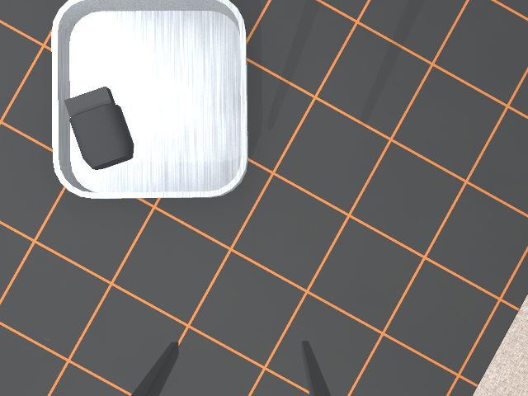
(1) The tray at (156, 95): how far in front of the fingers, along the direction the hand points?
a: 10.3 centimeters
b: 6.9 centimeters
c: 15.5 centimeters
d: 4.6 centimeters
Solution: b
(2) Relative to the fingertips, is the surface at (444, 61) or the plug nearer?
a: the plug
b: the surface at (444, 61)
Solution: a
(3) Horizontal alignment with the tray requires moving which way, left or right?
a: right
b: left
Solution: b
(4) Hey, is the surface at (479, 258) within 34 centimeters of your fingertips right now?
a: Yes
b: No
Solution: a
(5) How much should the claw move across and up or down to aim at the surface at (237, 249)?
a: left by 0.6 centimeters; down by 2.2 centimeters
b: left by 0.6 centimeters; up by 2.2 centimeters
Solution: b
(6) Suppose you drive the end effector forward by 4 centimeters. Would you still come up short of the surface at (237, 249)?
a: No
b: Yes
Solution: b
